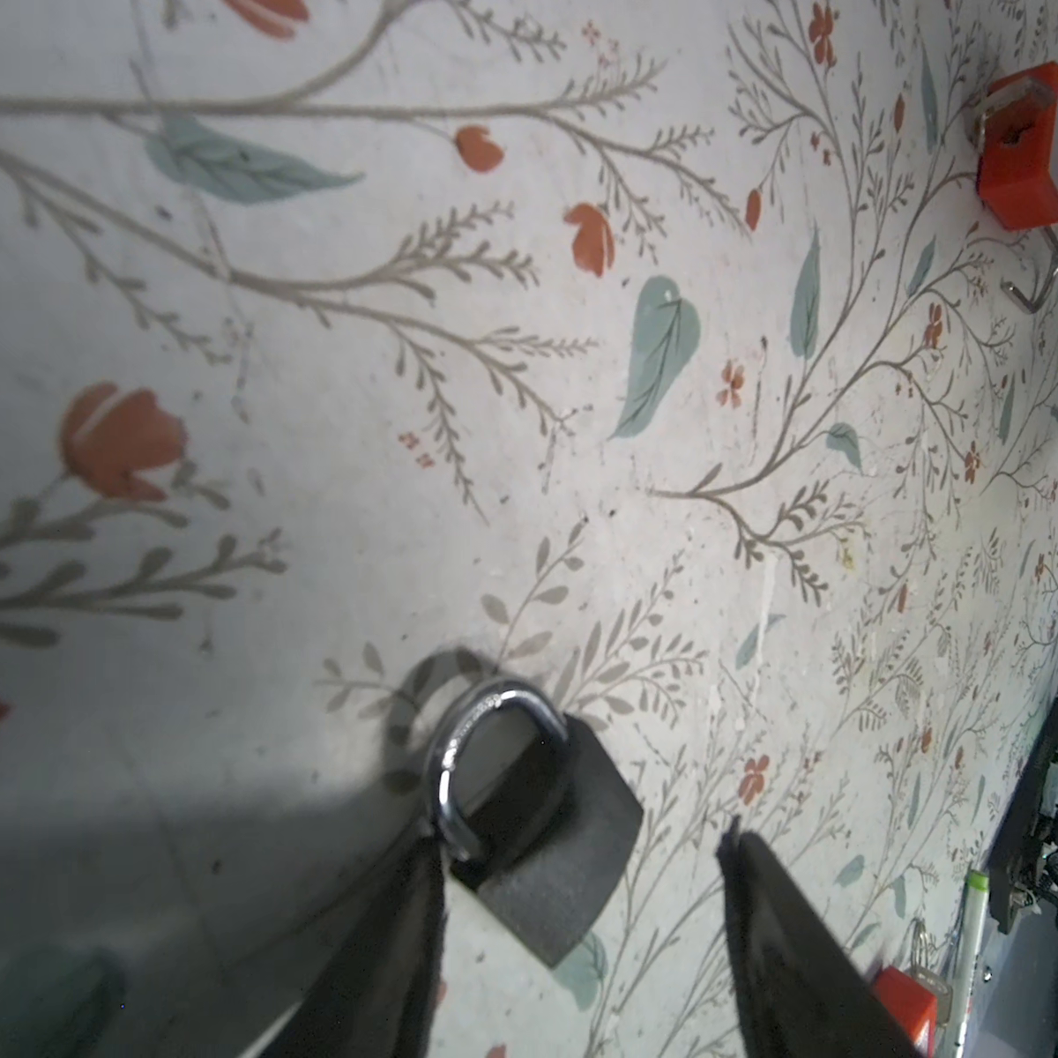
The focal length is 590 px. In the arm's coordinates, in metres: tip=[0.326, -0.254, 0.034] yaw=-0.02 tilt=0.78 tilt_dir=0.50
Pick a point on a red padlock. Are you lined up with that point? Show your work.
Red padlock: pixel (1028, 160)
Spot straight below the gripper: (551, 852)
Gap right in the picture ~ 0.215 m
Gap up in the picture ~ 0.162 m
Picture right, in the arm's axes = (cos(yaw), sin(yaw)) = (cos(-0.02), sin(-0.02)) = (1.000, -0.020)
Picture up, in the arm's axes = (-sin(yaw), cos(yaw)) = (0.020, 1.000)
Move = gap right * picture right + gap up * picture up = 0.215 * (1.000, -0.020) + 0.162 * (0.020, 1.000) = (0.218, 0.158) m
New position = tip + move = (0.326, -0.254) + (0.218, 0.158) = (0.544, -0.096) m
Length of the move = sqrt(0.218**2 + 0.158**2) = 0.269 m
Lined up (within 0.02 m)? 0.269 >= 0.02, so no
